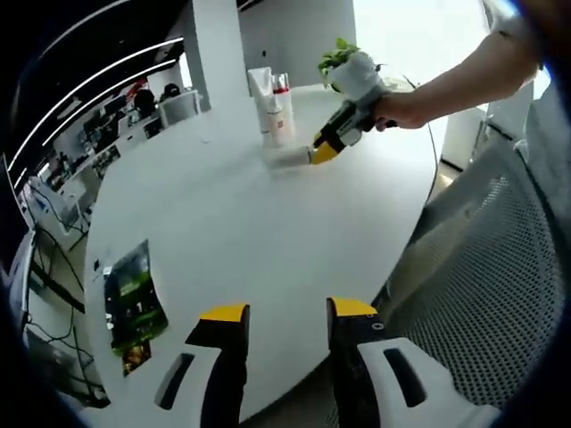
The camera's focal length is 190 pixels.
* **the surface at (x=140, y=228) range from camera:** 0.261 metres
* **the surface at (x=250, y=97) range from camera:** 1.074 metres
* **the surface at (x=369, y=192) range from camera:** 0.274 metres
* **the surface at (x=242, y=254) range from camera:** 0.213 metres
* **the surface at (x=207, y=66) range from camera:** 1.879 metres
